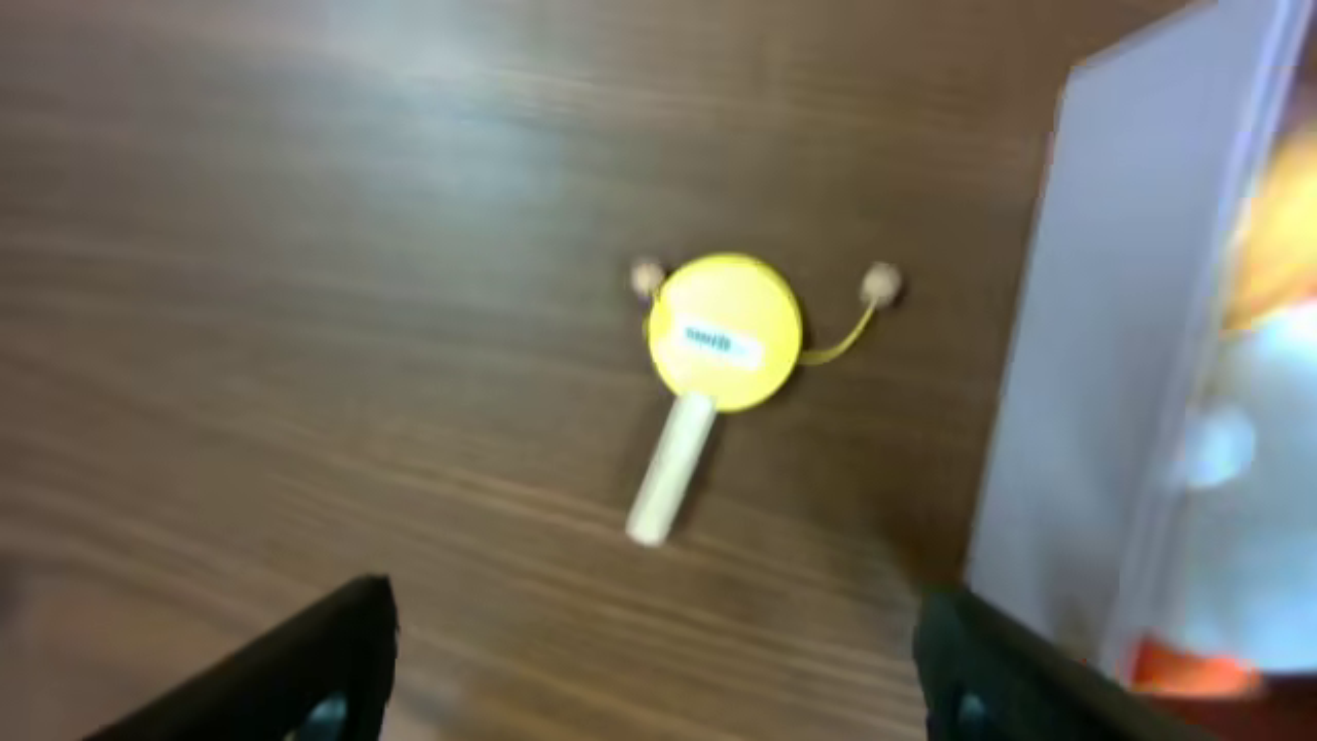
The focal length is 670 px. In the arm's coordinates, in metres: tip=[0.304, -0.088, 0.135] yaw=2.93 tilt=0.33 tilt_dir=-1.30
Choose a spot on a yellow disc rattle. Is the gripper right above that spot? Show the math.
Yellow disc rattle: pixel (725, 330)
Spot straight below the gripper: (719, 408)
Gap right in the picture ≈ 0.002 m
Gap up in the picture ≈ 0.026 m
Picture right, in the arm's axes = (cos(yaw), sin(yaw)) = (cos(2.93), sin(2.93)) = (-0.978, 0.210)
Picture up, in the arm's axes = (-sin(yaw), cos(yaw)) = (-0.210, -0.978)
Move = gap right × picture right + gap up × picture up = 0.002 × (-0.978, 0.210) + 0.026 × (-0.210, -0.978) = (-0.007, -0.025) m
Goal = tip + move = (0.304, -0.088) + (-0.007, -0.025) = (0.297, -0.113) m
Length of the move = √((-0.007)² + (-0.025)²) = 0.026 m
Lined up (within 0.02 m)? 0.026 ≥ 0.02, so no
